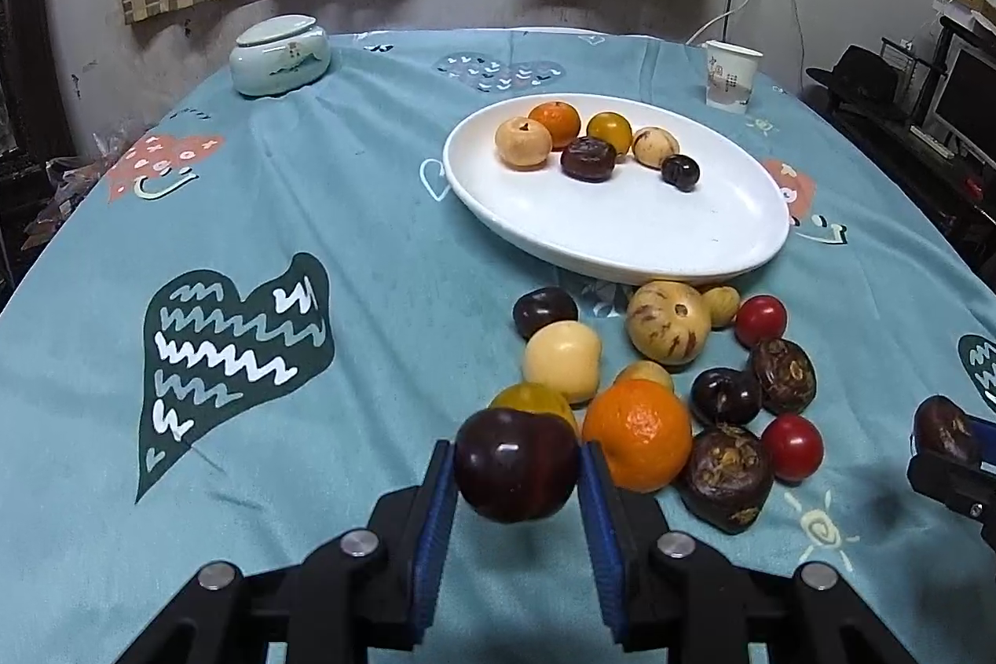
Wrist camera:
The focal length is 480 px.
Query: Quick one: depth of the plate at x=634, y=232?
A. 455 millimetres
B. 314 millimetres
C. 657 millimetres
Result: B. 314 millimetres
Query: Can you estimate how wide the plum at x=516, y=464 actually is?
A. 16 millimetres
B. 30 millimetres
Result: B. 30 millimetres
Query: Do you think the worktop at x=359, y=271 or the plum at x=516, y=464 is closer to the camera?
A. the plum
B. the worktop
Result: A. the plum
